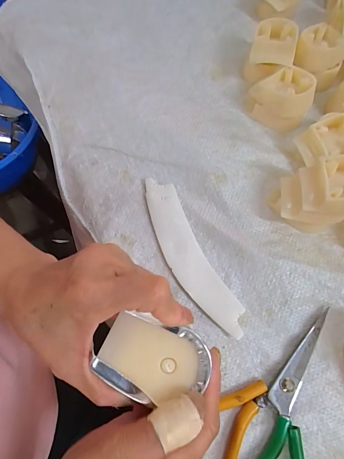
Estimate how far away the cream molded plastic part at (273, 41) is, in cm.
32.9
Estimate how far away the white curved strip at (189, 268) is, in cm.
27.4
